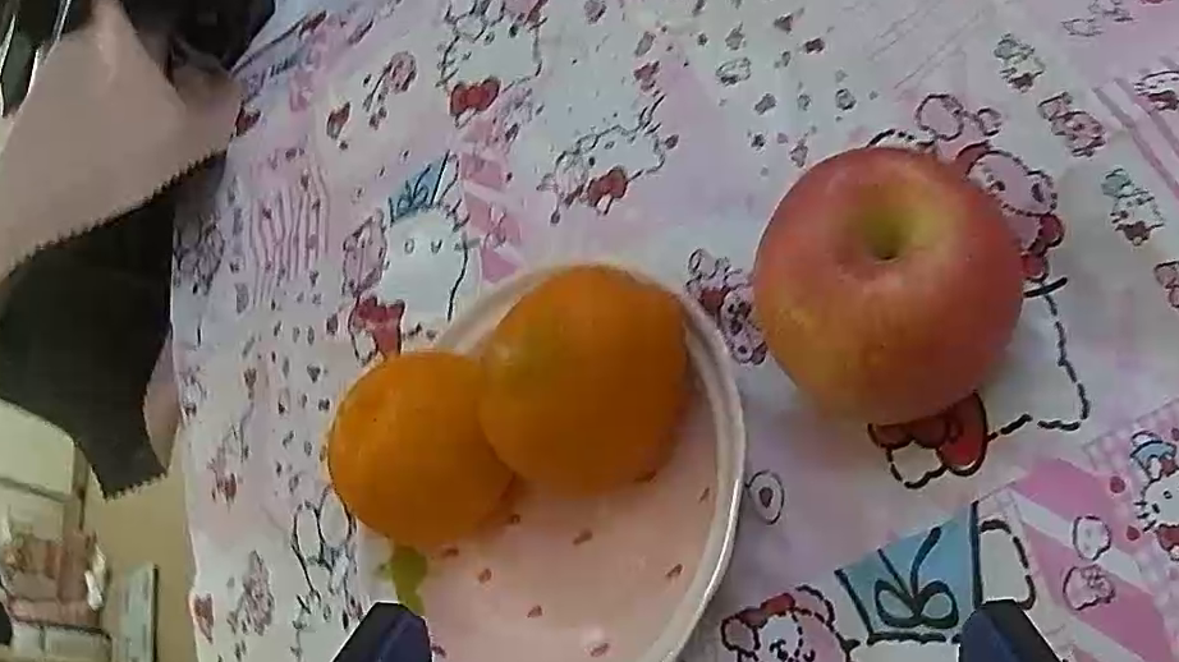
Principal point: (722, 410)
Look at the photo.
**Question:** Identify the red apple and give its position relative to the camera as x, y, z in centimeters, using the axes x right, y down, z forward.
**Answer:** (5.2, -3.6, 20.8)

